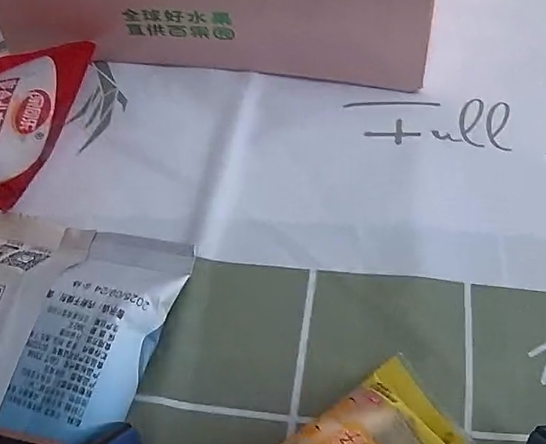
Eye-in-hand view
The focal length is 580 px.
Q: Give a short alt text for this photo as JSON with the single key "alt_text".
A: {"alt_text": "Snack packets and a pink box on a white and green checked surface"}
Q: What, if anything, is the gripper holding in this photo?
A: The gripper doesn't appear to be holding anything.
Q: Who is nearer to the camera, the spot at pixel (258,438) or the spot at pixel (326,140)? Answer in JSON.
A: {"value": "spot at pixel (258,438)"}
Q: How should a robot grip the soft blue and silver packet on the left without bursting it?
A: Gently, by its flat sealed edge
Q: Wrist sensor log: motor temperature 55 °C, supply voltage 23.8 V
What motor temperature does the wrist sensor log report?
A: 55 °C
